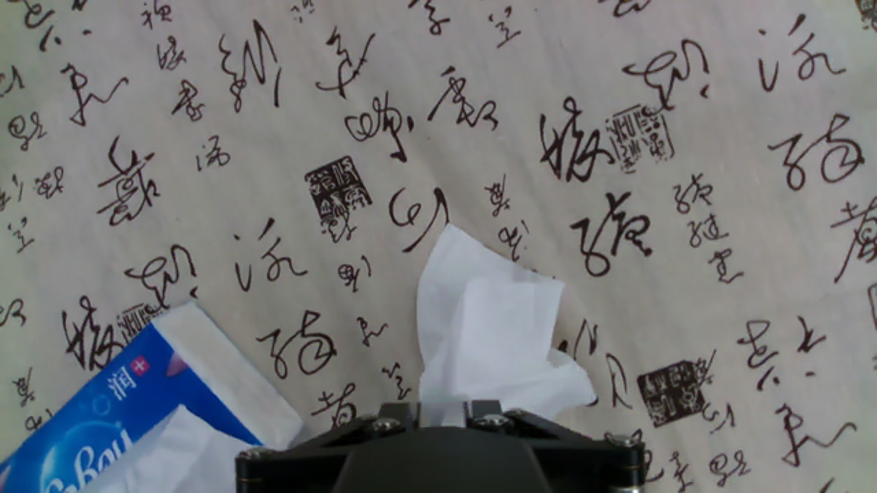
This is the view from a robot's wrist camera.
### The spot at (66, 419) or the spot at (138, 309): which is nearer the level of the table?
spot at (138, 309)

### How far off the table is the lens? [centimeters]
32.7

